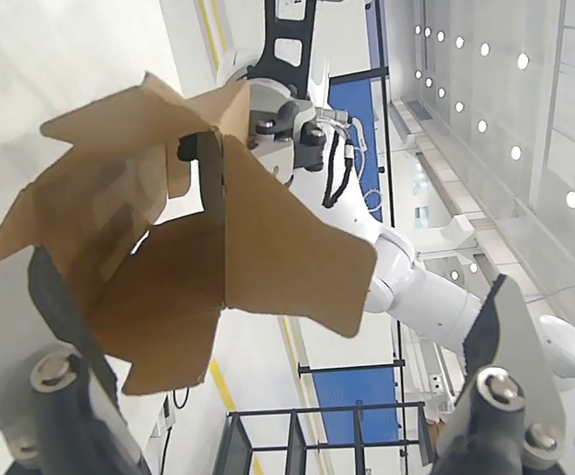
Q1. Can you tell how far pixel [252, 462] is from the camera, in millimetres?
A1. about 2436 millimetres

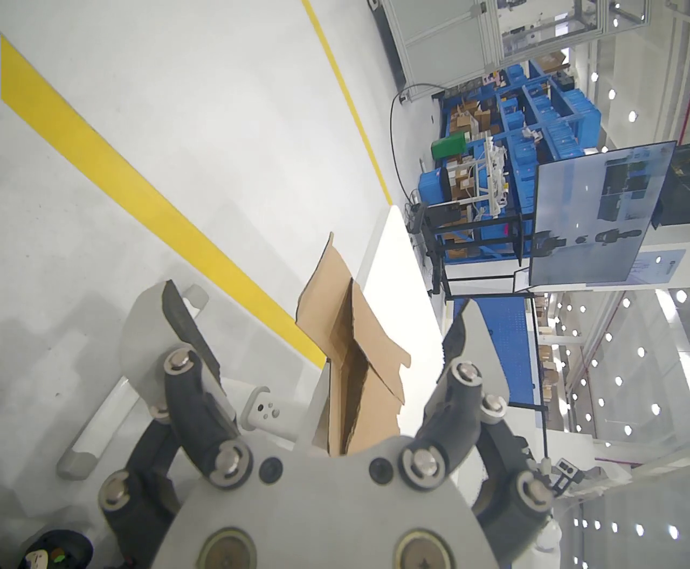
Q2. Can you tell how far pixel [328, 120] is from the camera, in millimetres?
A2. about 1415 millimetres

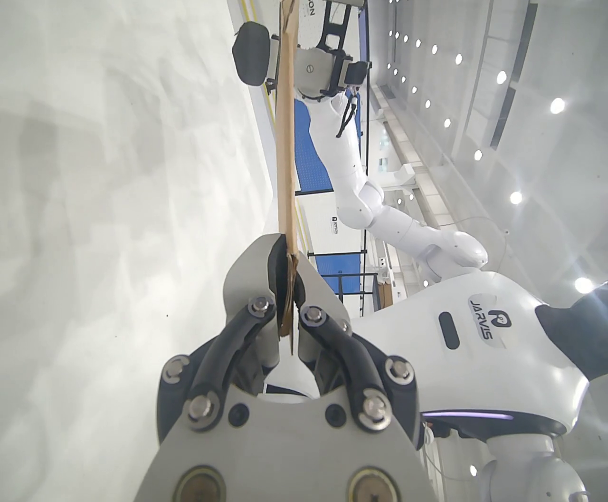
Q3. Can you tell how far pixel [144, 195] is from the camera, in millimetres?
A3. about 253 millimetres

